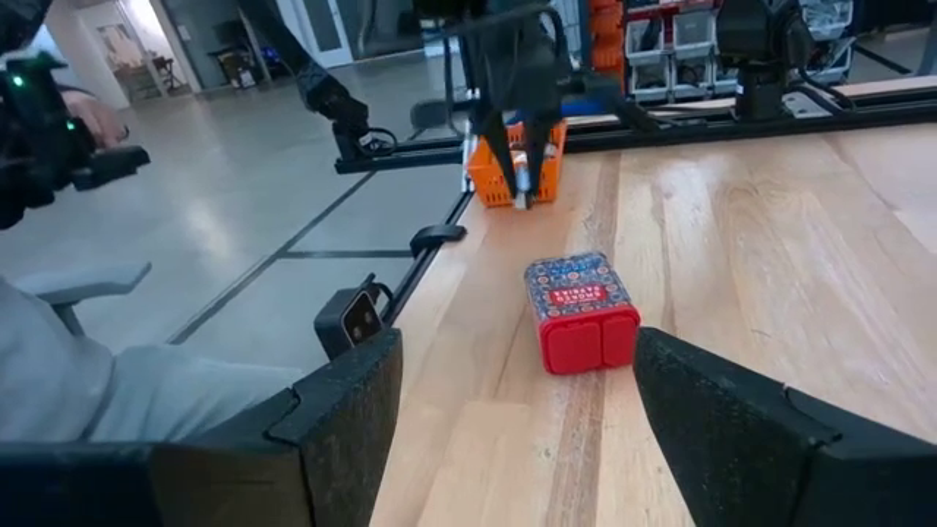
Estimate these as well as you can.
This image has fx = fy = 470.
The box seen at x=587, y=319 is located 209 millimeters from the end effector's fingertips.
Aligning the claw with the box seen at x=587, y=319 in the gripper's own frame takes 64 millimeters right and 85 millimeters down.
